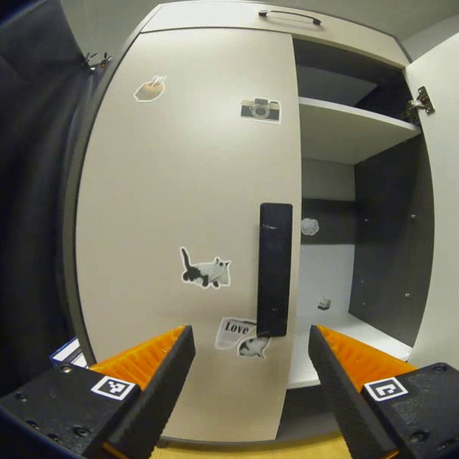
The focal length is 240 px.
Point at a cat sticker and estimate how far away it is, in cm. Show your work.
Location: (209, 274)
Opposite edges: (183, 264), (229, 277)
Size in pixels = √((229 − 183)² + (277 − 264)²) = 48 px
True size ≈ 4.7 cm
Depth = focal length × true size ÷ size in pixels = 240 × 4.7 ÷ 48 = 23.5 cm
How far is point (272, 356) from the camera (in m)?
0.234
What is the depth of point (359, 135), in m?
0.373
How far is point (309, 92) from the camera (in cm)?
46.7
